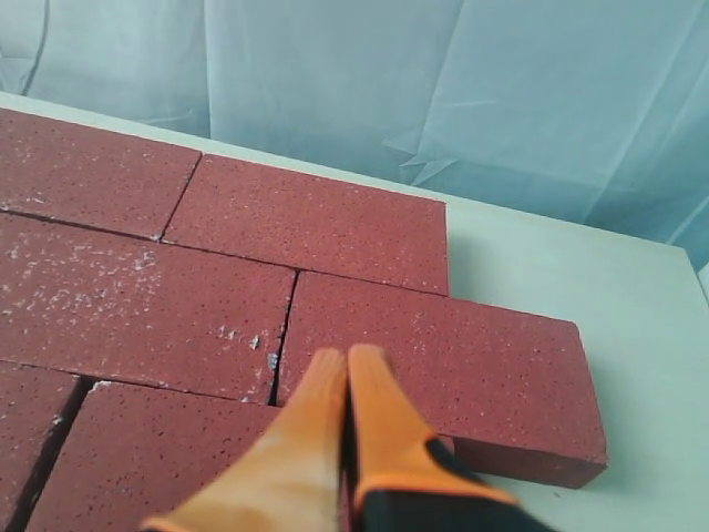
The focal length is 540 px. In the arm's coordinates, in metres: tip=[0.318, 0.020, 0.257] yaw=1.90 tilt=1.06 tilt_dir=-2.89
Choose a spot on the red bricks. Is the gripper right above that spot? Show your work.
Red bricks: pixel (332, 226)
Spot straight below the gripper: below the picture
Error right in the picture ≈ 0.023 m
Error up in the picture ≈ 0.267 m
Picture right, in the arm's axes = (cos(yaw), sin(yaw)) = (cos(1.90), sin(1.90)) = (-0.323, 0.946)
Picture up, in the arm's axes = (-sin(yaw), cos(yaw)) = (-0.946, -0.323)
Move = error right · picture right + error up · picture up = 0.023 · (-0.323, 0.946) + 0.267 · (-0.946, -0.323) = (-0.260, -0.064) m
New position = tip + move = (0.318, 0.020) + (-0.260, -0.064) = (0.058, -0.044) m
Distance to move = √((-0.260)² + (-0.064)²) = 0.268 m
Lined up (within 0.02 m)? 0.268 ≥ 0.02, so no
